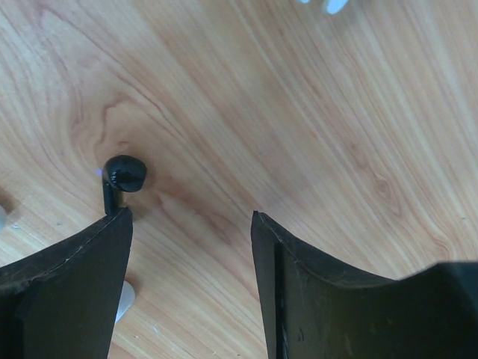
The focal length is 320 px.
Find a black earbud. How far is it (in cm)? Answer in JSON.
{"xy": [123, 168], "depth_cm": 13.6}
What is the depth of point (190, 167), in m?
0.145
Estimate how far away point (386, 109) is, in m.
0.143
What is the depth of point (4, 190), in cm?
14.1
